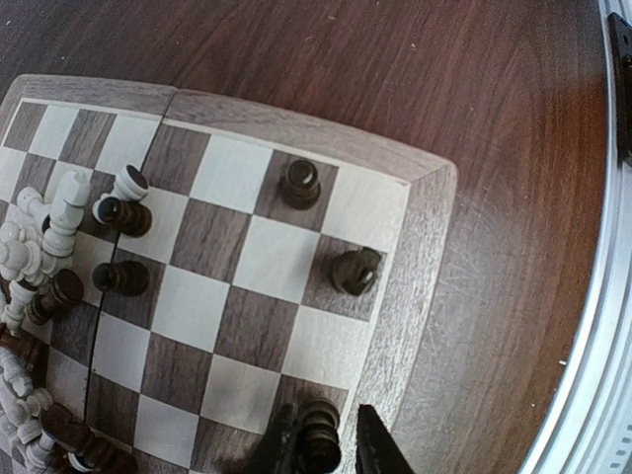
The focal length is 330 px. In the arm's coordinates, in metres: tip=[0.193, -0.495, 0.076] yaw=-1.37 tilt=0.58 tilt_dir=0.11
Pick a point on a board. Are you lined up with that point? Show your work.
Board: pixel (181, 370)
Spot straight below the gripper: (328, 419)
Offset right in the picture ≈ -0.061 m
Offset up in the picture ≈ 0.005 m
Picture right, in the arm's axes = (cos(yaw), sin(yaw)) = (cos(-1.37), sin(-1.37)) = (0.199, -0.980)
Picture up, in the arm's axes = (-sin(yaw), cos(yaw)) = (0.980, 0.199)
Move = offset right × picture right + offset up × picture up = -0.061 × (0.199, -0.980) + 0.005 × (0.980, 0.199) = (-0.007, 0.061) m
Goal = tip + move = (0.193, -0.495) + (-0.007, 0.061) = (0.186, -0.434) m
Length of the move = √((-0.007)² + 0.061²) = 0.061 m
Lined up (within 0.02 m)? 0.061 ≥ 0.02, so no
